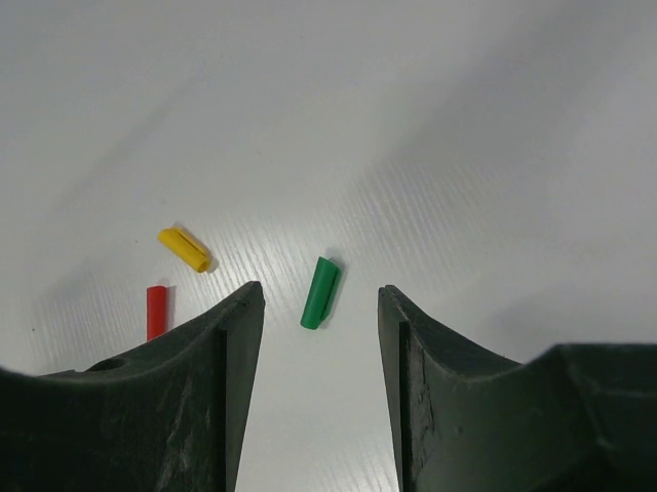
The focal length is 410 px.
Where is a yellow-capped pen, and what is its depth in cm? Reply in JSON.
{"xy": [175, 238], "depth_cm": 27.3}
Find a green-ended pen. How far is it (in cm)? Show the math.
Pixel: (326, 272)
Edges: (312, 328), (331, 261)
Size in the image = √((331 - 312)² + (328 - 261)²) = 70 px
Actual size ≈ 4.1 cm
Depth = focal length · actual size / size in the image = 410 · 4.1 / 70 = 24.0 cm
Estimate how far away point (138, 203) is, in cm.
29.8
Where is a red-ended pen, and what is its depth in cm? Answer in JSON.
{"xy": [156, 294], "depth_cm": 27.5}
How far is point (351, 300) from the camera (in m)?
0.236
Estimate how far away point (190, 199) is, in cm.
28.2
